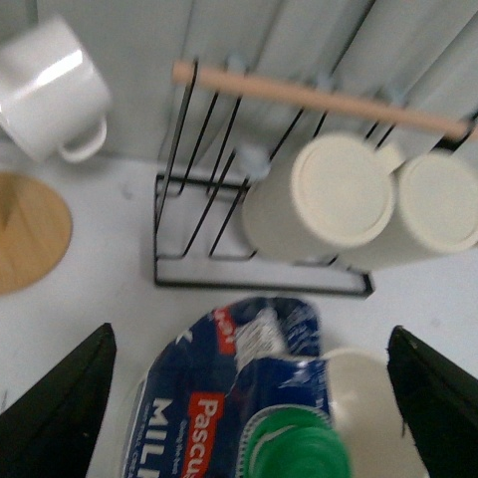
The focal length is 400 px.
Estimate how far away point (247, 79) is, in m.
0.26
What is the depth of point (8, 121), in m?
0.23
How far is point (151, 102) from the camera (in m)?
0.35
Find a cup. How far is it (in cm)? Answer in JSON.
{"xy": [43, 89], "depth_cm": 23.7}
